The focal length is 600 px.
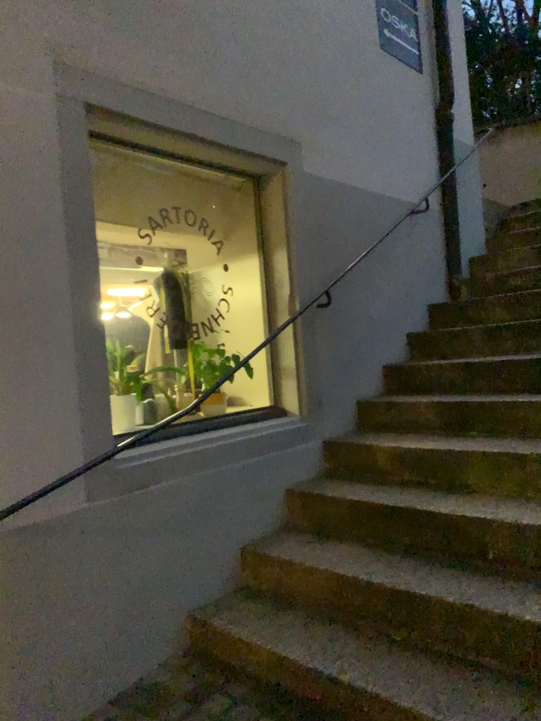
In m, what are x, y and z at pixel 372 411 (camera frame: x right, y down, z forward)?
(0.56, 0.32, 3.24)

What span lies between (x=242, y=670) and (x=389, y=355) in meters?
2.06

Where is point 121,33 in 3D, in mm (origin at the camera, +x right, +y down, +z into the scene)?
(-558, -1201, 2260)

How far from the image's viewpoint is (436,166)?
4.35 meters

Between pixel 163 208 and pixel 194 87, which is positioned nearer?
pixel 194 87

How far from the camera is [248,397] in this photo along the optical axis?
3229mm

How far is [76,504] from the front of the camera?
2.01 m

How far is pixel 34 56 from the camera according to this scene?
1.99 meters

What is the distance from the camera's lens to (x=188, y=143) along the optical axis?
2.58m

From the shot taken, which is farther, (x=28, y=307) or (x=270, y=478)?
(x=270, y=478)

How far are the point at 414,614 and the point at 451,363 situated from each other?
1644 millimetres

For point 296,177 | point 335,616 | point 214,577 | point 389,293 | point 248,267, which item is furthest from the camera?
point 389,293

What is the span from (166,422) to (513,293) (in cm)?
234

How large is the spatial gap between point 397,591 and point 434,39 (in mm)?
3946

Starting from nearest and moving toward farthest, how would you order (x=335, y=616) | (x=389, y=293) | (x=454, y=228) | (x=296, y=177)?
1. (x=335, y=616)
2. (x=296, y=177)
3. (x=389, y=293)
4. (x=454, y=228)

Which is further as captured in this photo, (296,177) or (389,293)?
(389,293)

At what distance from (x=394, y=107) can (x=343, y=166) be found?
0.83 metres

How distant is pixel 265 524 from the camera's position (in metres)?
2.74

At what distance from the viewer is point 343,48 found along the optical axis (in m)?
3.43

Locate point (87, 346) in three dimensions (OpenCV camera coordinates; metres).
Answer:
(-0.63, -0.02, 2.07)

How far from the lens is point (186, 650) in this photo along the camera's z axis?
2273mm

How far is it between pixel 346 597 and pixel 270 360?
4.18ft

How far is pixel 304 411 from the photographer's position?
3.02m
